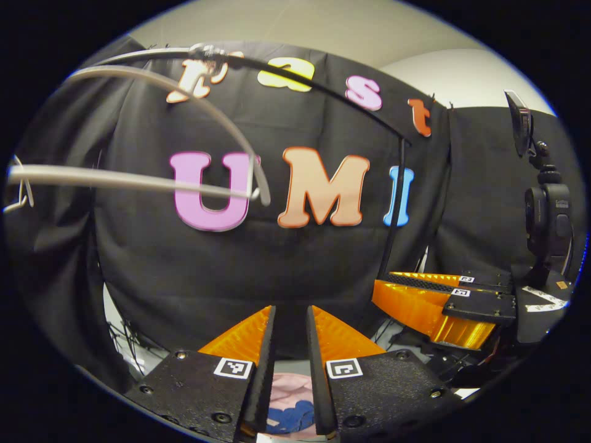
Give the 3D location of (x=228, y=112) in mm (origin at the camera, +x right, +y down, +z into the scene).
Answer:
(-226, -417, 543)

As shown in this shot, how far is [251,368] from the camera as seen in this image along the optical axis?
0.060 meters

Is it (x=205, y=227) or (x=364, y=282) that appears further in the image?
(x=364, y=282)

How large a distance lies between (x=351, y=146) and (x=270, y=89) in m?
0.386

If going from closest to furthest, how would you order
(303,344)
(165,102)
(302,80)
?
(302,80)
(165,102)
(303,344)

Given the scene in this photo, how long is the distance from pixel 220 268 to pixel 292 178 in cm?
40.4

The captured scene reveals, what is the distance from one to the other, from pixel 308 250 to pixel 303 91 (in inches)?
26.21

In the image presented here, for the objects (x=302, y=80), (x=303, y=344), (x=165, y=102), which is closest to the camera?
(x=302, y=80)

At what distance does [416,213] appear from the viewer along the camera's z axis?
768 millimetres

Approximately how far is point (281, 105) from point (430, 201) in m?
0.779

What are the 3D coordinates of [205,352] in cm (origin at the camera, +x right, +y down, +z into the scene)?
(-4.7, 7.7, 7.4)

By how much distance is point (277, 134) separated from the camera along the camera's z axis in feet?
1.914

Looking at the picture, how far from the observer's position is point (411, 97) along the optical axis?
0.769 metres

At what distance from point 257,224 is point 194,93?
605 millimetres

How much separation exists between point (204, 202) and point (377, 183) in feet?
2.073

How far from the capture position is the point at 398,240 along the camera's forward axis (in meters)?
0.775

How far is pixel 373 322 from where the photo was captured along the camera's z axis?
75.5 centimetres

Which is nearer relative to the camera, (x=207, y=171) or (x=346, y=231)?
(x=207, y=171)

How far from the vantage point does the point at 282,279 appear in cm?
65.7

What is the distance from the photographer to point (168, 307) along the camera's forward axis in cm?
55.0

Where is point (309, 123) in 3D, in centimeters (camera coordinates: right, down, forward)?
(4.8, -38.5, 60.2)

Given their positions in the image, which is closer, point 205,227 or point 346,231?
point 205,227

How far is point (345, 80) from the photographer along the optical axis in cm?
62.2
